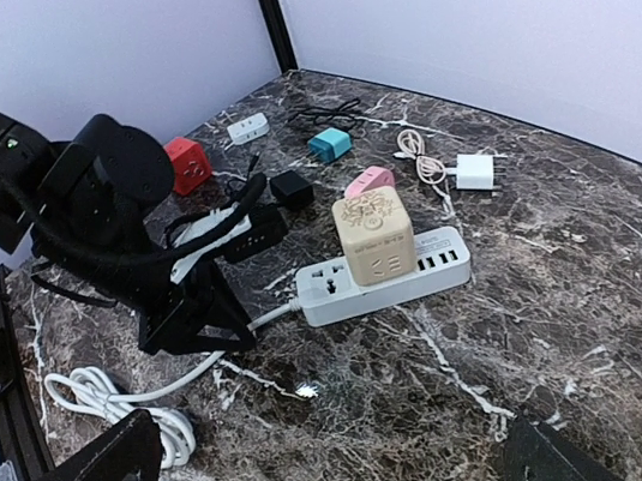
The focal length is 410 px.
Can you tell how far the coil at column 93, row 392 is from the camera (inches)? 13.5
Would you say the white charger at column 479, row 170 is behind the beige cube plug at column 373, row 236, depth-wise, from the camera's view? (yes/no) Yes
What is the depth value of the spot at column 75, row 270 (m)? 0.259
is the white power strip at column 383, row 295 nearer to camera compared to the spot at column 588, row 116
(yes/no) Yes
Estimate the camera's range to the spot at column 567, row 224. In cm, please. 37.8
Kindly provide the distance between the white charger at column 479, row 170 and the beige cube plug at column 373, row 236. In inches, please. 7.3
